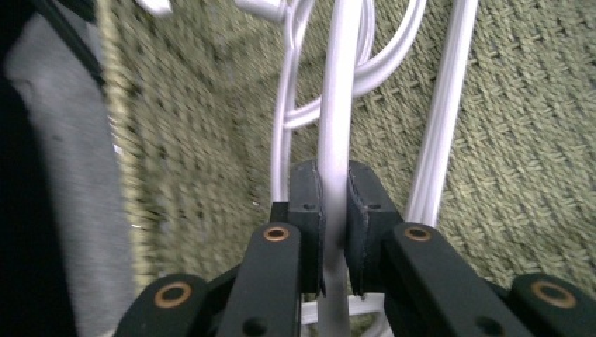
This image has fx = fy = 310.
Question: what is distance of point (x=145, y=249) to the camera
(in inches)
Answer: 3.8 in

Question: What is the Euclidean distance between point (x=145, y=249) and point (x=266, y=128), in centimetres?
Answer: 13.6 cm

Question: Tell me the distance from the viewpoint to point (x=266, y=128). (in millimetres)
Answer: 218 mm

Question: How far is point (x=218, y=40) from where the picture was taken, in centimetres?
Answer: 23.8 cm

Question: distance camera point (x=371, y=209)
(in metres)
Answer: 0.076 m

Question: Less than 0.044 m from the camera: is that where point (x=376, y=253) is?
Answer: no

